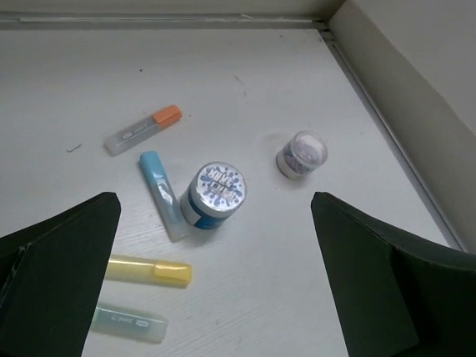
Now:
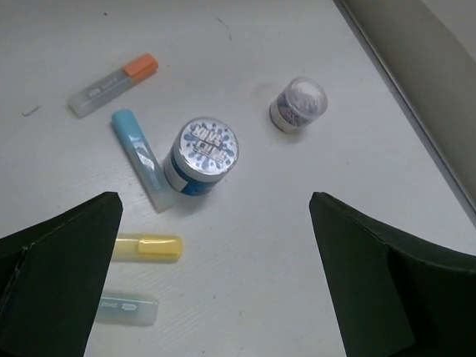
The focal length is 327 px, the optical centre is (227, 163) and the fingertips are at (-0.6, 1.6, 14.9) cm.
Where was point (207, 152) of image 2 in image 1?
[219, 191]
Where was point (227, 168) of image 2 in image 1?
[236, 206]
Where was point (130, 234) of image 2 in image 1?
[147, 259]
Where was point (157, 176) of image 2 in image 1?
[175, 210]
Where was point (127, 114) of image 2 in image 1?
[153, 155]
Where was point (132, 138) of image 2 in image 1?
[156, 175]
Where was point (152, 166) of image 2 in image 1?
[170, 201]
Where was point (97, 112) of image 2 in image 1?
[128, 151]
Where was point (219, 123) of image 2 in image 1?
[231, 168]
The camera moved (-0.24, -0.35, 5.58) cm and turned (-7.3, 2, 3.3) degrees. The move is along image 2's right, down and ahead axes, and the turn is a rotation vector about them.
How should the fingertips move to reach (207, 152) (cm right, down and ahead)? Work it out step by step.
Same point in image 1: (219, 191)
Lens distortion: small
Corrected for the turn = (219, 191) rotated by (7.3, -2, -3.3) degrees = (208, 150)
Shift in y = 150 - 152 = -2 px, too small to triangulate
Depth ~ 32.0 cm
Right of the camera = (x - centre x) * depth / focal length = (207 - 227) * 32.0 / 327 = -2.0 cm
Down from the camera = (y - centre y) * depth / focal length = (152 - 163) * 32.0 / 327 = -1.1 cm
Offset = (right, down, depth) - fingertips = (-2.0, -1.1, 32.0) - (-0.6, 1.6, 14.9) = (-1.4, -2.7, 17.1) cm
Would the fingertips close on that exact spot? no
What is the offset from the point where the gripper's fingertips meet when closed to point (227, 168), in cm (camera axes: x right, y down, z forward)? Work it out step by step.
Same point in image 1: (236, 206)
Lens distortion: small
Corrected for the turn = (236, 206) rotated by (7.3, -2, -3.3) degrees = (226, 164)
Shift in y = 164 - 168 = -4 px, too small to triangulate
Depth ~ 32.2 cm
Right of the camera = (x - centre x) * depth / focal length = (227 - 227) * 32.2 / 327 = 0.0 cm
Down from the camera = (y - centre y) * depth / focal length = (168 - 163) * 32.2 / 327 = 0.5 cm
Offset = (right, down, depth) - fingertips = (0.0, 0.5, 32.2) - (-0.6, 1.6, 14.9) = (0.6, -1.1, 17.3) cm
Would the fingertips close on that exact spot? no
